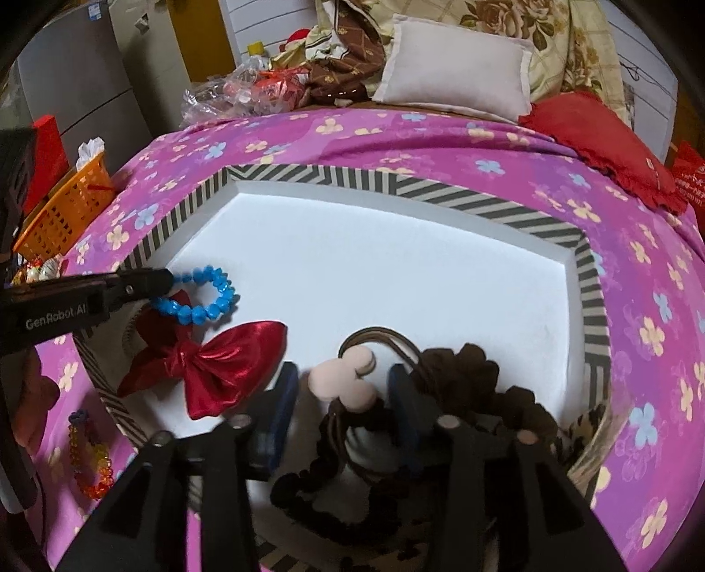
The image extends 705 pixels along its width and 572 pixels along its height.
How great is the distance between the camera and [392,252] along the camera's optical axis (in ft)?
0.589

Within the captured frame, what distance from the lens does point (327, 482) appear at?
0.102 m

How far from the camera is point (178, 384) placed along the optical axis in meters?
0.142

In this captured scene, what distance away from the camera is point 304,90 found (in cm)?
60.4

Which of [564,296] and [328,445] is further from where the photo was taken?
[564,296]

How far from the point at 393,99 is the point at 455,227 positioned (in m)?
0.577

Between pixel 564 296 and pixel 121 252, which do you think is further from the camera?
pixel 121 252

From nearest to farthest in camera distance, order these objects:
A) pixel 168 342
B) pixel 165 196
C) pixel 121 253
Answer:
pixel 168 342 < pixel 121 253 < pixel 165 196

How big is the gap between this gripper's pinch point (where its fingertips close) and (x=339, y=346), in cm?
2.0

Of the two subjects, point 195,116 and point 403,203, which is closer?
point 403,203

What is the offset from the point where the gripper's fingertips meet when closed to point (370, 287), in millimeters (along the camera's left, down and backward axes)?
(-17, -45, -36)

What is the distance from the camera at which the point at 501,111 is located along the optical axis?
1.398ft

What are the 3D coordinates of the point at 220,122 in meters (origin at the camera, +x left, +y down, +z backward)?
(0.334, -0.496, -0.574)

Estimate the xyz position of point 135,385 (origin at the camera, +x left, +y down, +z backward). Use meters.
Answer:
(0.115, 0.047, -0.114)

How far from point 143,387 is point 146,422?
3.1 centimetres

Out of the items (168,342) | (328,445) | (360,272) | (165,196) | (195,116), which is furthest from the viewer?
(195,116)

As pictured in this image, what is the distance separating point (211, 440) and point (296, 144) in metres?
0.386

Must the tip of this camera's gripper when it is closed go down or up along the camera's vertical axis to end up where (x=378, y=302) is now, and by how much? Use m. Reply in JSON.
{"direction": "up", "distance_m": 0.036}

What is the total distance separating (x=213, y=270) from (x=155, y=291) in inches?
2.21

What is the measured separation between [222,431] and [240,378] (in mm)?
57

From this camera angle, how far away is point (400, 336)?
0.136 meters

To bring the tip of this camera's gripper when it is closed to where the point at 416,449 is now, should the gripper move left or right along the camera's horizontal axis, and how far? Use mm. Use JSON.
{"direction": "right", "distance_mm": 20}

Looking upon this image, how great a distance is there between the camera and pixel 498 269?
0.158 metres

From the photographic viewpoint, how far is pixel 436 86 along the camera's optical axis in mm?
466

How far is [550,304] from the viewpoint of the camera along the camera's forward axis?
137 mm

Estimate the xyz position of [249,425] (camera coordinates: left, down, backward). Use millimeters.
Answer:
(28, 39, -75)

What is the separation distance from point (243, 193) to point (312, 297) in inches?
6.77
